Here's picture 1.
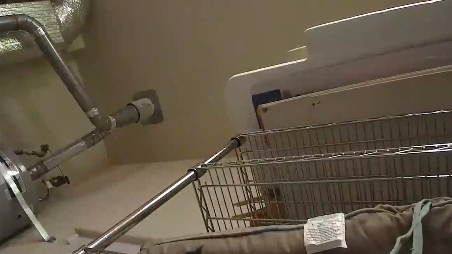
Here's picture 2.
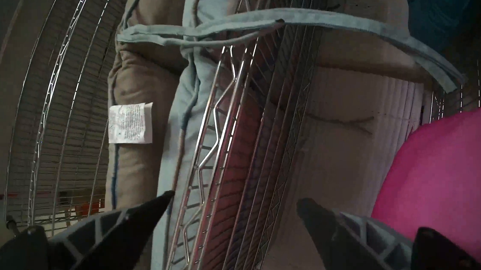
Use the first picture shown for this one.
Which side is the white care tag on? Right
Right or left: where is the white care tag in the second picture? Left
